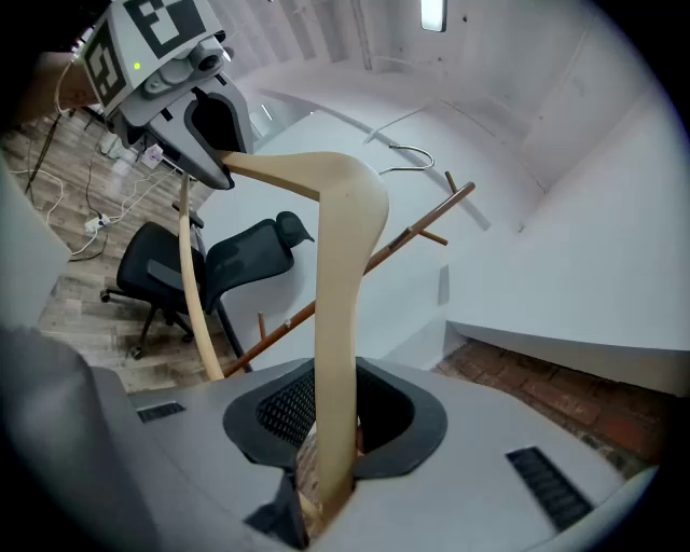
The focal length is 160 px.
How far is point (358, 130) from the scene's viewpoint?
123.4 centimetres

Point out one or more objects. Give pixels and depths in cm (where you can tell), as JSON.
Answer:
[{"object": "rack", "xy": [410, 232], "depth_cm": 37.4}, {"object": "hanger", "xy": [340, 271]}]

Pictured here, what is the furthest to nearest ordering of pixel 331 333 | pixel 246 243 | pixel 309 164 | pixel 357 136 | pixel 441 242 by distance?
pixel 357 136 > pixel 246 243 > pixel 441 242 > pixel 309 164 > pixel 331 333

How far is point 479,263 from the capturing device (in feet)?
2.464

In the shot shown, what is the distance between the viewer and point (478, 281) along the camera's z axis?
28.37 inches

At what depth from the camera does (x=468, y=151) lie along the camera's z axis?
0.942 metres

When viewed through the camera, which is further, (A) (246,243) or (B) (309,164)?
(A) (246,243)

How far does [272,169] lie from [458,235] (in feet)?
3.868

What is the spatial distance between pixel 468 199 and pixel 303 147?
1.505 m

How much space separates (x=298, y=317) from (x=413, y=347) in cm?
62.5

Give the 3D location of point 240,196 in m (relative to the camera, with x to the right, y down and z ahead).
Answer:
(-1.035, -0.782, 1.360)

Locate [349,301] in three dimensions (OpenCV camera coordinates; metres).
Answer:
(0.003, 0.015, 0.094)

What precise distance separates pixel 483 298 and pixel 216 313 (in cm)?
184.9

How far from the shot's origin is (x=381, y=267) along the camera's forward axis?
99.7 centimetres

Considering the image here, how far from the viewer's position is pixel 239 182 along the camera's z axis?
1406 mm

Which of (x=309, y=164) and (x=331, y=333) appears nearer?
(x=331, y=333)

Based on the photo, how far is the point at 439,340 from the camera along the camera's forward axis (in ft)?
2.410

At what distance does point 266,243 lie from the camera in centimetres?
90.2
